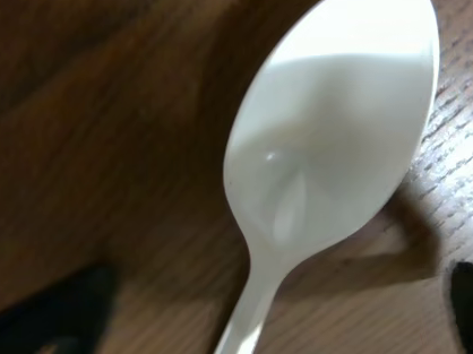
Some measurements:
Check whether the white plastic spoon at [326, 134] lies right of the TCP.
yes
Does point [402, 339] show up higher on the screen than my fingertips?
no
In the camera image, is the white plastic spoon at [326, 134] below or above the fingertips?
above
